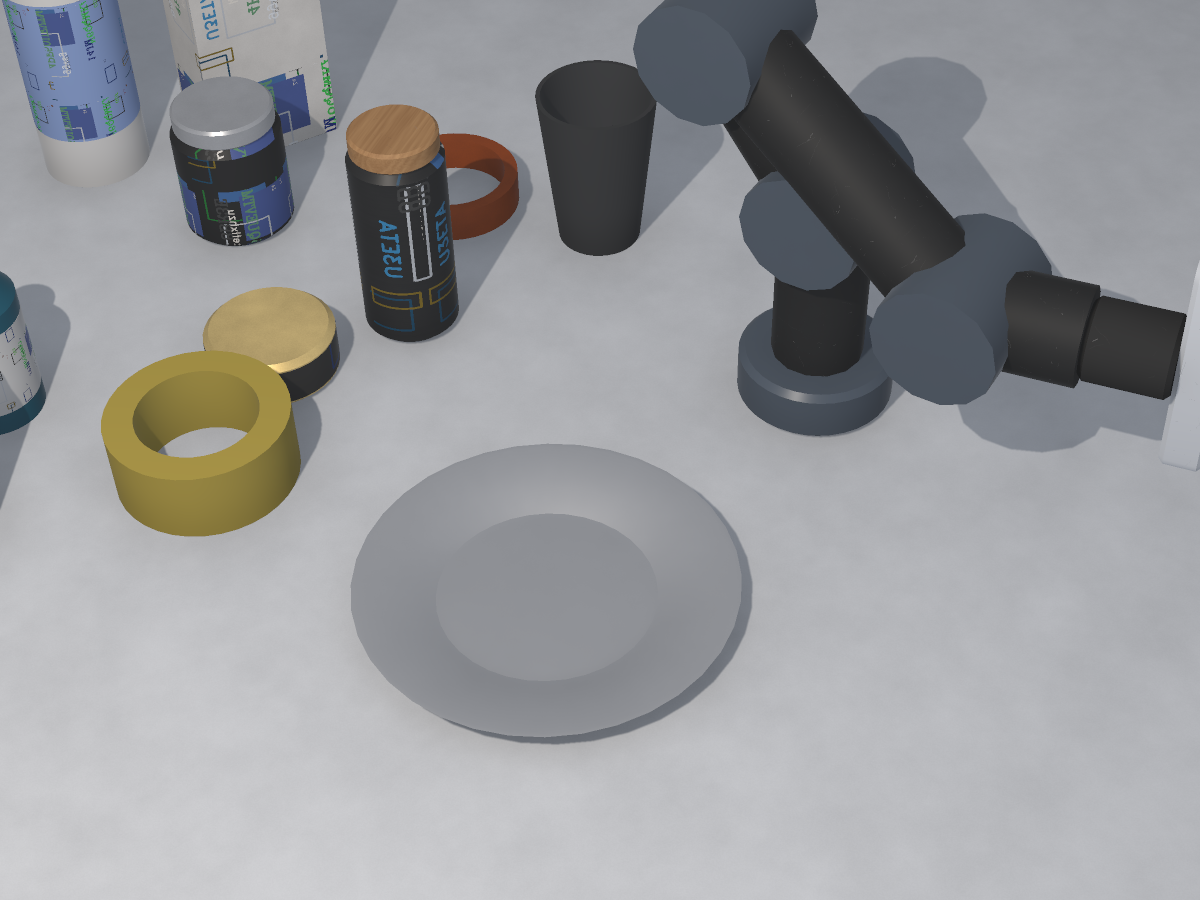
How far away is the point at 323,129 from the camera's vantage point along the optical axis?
1464mm

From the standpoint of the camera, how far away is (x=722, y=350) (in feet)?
4.22

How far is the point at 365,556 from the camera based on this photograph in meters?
1.14

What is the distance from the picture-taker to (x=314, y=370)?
49.05 inches

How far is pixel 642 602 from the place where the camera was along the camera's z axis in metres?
1.12

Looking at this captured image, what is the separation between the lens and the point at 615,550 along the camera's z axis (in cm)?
115.4

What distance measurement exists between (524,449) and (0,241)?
0.44 metres

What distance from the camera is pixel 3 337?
1.20 meters

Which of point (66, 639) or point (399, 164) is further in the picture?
point (399, 164)

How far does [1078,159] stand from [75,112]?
2.357ft

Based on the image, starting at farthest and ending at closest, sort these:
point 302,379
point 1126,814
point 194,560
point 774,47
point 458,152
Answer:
point 458,152, point 302,379, point 194,560, point 774,47, point 1126,814

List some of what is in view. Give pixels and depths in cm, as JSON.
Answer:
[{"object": "jar", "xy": [402, 222], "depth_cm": 122.0}]

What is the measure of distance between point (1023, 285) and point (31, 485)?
1.992ft

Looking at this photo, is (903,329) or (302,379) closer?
(903,329)

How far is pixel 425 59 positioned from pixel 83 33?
29.2cm

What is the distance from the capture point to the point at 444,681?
107.7 centimetres

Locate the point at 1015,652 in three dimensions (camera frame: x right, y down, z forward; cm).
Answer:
(23.3, 11.3, 109.9)

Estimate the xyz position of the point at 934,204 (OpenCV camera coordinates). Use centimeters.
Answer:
(18.5, -13.6, 108.5)
